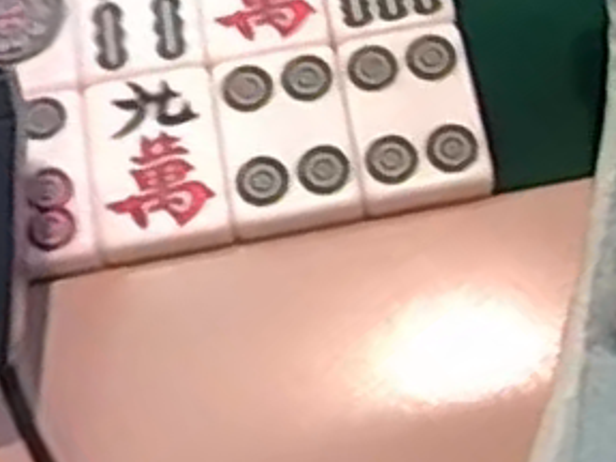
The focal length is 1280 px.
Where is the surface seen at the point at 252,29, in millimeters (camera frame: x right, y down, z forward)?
(-16, -58, 364)

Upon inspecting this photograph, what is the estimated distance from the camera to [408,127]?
35.0 cm

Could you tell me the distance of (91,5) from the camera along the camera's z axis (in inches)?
14.57

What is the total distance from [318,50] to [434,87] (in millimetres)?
35

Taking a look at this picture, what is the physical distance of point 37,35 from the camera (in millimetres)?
368

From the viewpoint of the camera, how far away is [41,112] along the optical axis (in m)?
0.361

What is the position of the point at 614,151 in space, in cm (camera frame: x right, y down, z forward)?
(8.3, -2.2, 34.2)

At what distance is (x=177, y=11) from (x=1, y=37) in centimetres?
5.0

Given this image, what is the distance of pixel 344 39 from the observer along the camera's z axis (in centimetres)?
36.1

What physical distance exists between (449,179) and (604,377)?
0.066 metres

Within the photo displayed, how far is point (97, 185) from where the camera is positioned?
352 mm

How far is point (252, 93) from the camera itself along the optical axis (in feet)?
1.171

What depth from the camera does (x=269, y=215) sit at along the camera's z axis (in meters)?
0.346

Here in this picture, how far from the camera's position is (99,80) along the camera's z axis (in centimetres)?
36.3

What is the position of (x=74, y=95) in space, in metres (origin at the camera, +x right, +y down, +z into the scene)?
(-0.065, -0.038, 0.362)
